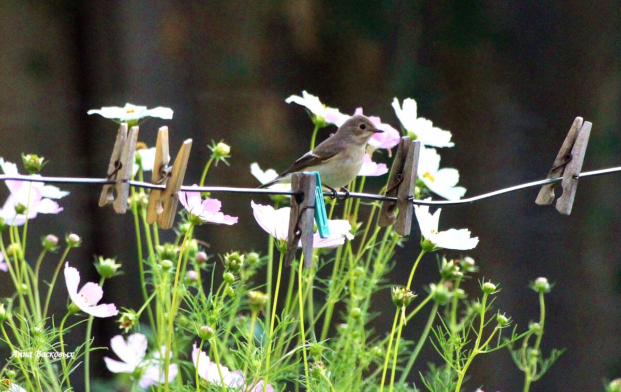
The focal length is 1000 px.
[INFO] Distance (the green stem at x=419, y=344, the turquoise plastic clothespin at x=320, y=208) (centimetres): 21.1
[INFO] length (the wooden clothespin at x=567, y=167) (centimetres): 7.8
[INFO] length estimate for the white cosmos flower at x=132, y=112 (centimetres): 6.7
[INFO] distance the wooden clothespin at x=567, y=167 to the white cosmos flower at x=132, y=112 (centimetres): 35.9
